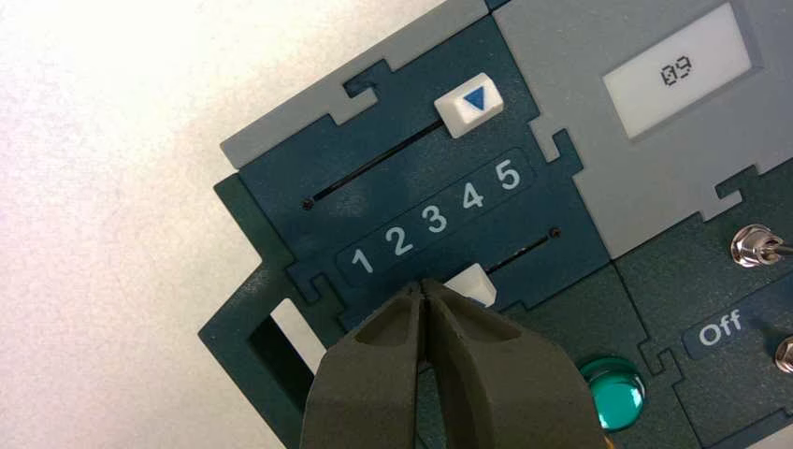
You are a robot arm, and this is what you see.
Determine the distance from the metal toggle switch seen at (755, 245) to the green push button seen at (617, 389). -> Straight line: 7.5 centimetres.
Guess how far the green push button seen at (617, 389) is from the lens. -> 15.6 centimetres or so.
